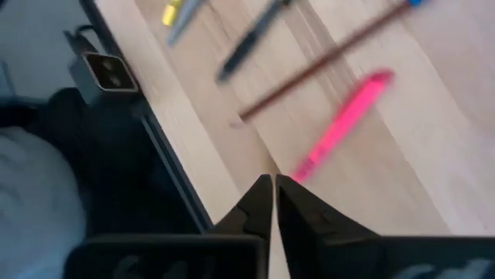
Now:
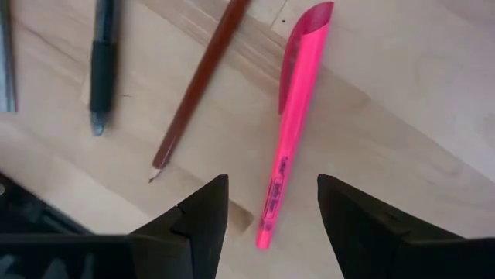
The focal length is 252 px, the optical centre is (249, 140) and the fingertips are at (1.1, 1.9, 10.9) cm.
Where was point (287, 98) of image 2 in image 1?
[341, 115]
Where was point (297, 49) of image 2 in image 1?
[362, 87]
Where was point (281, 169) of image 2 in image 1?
[320, 154]
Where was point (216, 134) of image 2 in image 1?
[287, 116]
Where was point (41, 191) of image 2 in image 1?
[152, 100]
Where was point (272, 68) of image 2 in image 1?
[341, 92]
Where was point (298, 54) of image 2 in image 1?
[360, 92]
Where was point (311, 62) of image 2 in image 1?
[367, 101]
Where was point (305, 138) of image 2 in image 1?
[342, 144]
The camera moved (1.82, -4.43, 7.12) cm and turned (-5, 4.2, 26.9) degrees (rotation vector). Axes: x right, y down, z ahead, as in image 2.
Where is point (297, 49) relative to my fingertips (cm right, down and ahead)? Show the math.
Match in image 1: (362, 87)
Lens distortion: small
With the camera's turn undone = (362, 87) rotated by (5, -4.2, -26.9) degrees = (303, 24)
Parallax in y = 24 - 49 = -25 px
Pixels from centre = 24 - 140 = -116 px
Depth = (focal length × move down - pixels from centre × move ahead) / parallax = (252 × (-4.43) - (-116) × 7.12) / (-25) = (-1116.36 - (-825.92)) / (-25) = -290.44 / (-25) = 11.6 cm
Right of the camera = (x - centre x) × depth / focal length = (297 - 249) × 11.6 / 252 = 2.2 cm
Down from the camera = (y - centre y) × depth / focal length = (49 - 140) × 11.6 / 252 = -4.2 cm
From the fingertips = (right, down, depth) - fingertips = (2.2, -4.2, 11.6) - (1.1, 1.9, 10.9) = (1.1, -6.1, 0.7) cm
Would the fingertips close on that exact spot? no
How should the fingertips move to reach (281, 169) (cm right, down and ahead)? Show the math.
Match in image 1: (320, 154)
Lens distortion: small
With the camera's turn undone = (320, 154) rotated by (5, -4.2, -26.9) degrees = (295, 104)
Parallax in y = 104 - 169 = -65 px
Pixels from centre = 104 - 140 = -36 px
Depth = (focal length × move down - pixels from centre × move ahead) / parallax = (252 × (-4.43) - (-36) × 7.12) / (-65) = (-1116.36 - (-256.32)) / (-65) = -860.04 / (-65) = 13.2 cm
Right of the camera = (x - centre x) × depth / focal length = (281 - 249) × 13.2 / 252 = 1.7 cm
Down from the camera = (y - centre y) × depth / focal length = (169 - 140) × 13.2 / 252 = 1.5 cm
From the fingertips = (right, down, depth) - fingertips = (1.7, 1.5, 13.2) - (1.1, 1.9, 10.9) = (0.6, -0.4, 2.3) cm
Would the fingertips close on that exact spot? no
